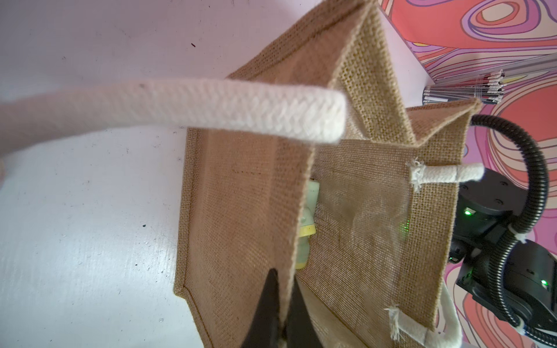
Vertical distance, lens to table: 10.8 inches.
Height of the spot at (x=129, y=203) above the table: 0.0 inches.
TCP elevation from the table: 8.0 inches.
